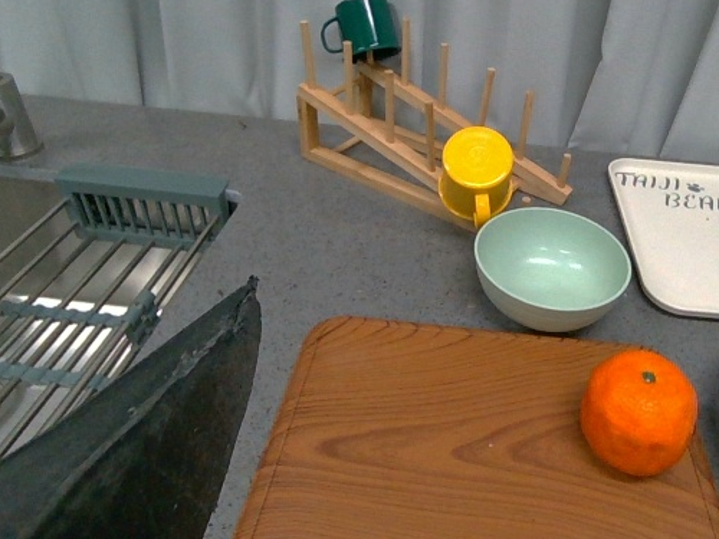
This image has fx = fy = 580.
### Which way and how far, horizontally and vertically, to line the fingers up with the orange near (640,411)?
Right by 4.5 in and down by 8.9 in.

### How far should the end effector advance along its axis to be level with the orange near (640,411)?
6.5 in.

